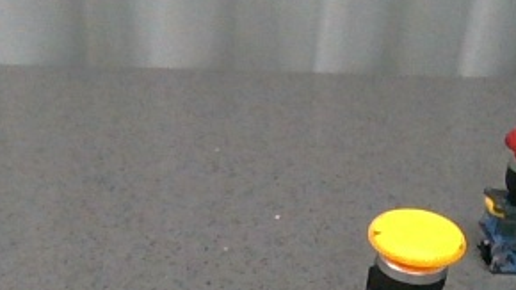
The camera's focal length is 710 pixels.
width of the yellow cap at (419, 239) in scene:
4 centimeters
